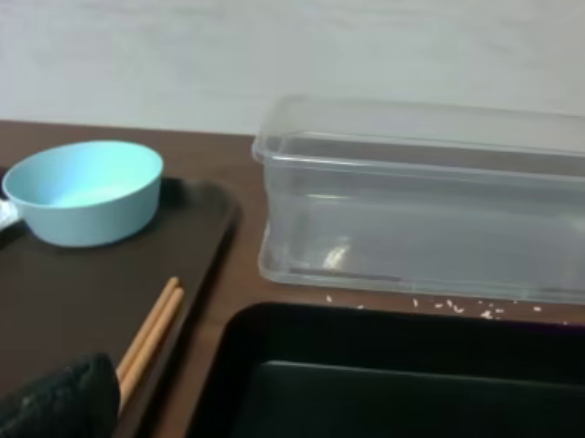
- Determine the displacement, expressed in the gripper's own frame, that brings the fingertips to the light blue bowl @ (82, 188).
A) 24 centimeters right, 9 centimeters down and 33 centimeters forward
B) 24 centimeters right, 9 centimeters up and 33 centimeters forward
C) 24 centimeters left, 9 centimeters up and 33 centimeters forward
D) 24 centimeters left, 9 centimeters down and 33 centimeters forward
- D
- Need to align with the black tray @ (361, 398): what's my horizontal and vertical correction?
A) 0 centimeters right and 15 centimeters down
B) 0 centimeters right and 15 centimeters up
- A
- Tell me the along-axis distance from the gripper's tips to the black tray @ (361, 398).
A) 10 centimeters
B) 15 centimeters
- B
